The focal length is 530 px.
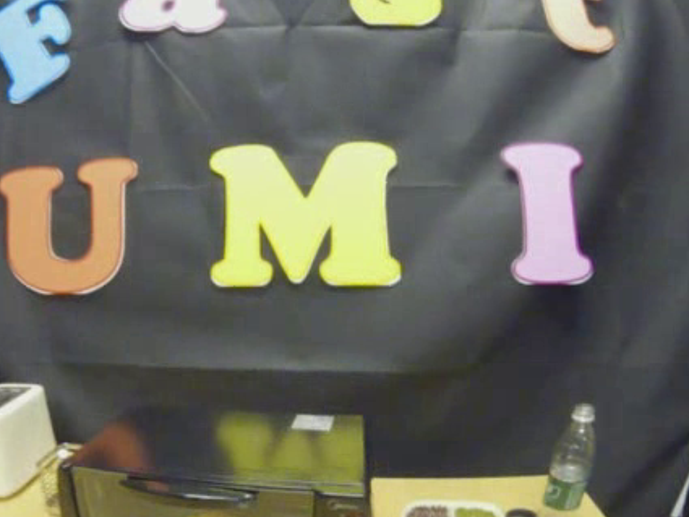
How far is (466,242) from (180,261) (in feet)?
1.783

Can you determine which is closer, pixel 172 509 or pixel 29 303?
pixel 172 509

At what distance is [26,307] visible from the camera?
3.029 feet

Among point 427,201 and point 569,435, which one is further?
point 427,201

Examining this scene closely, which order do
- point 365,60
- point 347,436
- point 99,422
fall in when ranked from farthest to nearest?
point 365,60, point 99,422, point 347,436

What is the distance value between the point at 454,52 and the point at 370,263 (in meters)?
0.556

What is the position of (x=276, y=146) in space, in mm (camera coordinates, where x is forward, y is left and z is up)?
(1001, 125, 252)

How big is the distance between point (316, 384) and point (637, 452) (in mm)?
726

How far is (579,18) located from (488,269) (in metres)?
0.765

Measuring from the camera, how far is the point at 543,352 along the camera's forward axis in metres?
0.946

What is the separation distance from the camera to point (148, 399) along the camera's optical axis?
924 millimetres

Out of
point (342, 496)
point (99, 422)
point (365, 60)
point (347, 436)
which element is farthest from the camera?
point (365, 60)

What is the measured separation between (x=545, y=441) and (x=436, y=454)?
23.1cm

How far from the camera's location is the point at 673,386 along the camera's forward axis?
931 millimetres

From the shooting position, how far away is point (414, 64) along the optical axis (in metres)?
1.020

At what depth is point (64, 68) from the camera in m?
0.938

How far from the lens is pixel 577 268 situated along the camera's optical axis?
95.7 cm

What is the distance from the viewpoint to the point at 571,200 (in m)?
0.977

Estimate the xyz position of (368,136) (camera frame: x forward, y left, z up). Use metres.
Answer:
(1.010, -0.055, 0.273)

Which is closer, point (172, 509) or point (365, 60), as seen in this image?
point (172, 509)

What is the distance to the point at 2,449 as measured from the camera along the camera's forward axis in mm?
624

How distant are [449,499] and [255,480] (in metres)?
0.403

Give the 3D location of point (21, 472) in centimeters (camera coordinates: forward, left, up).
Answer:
(66.4, 52.1, -39.1)
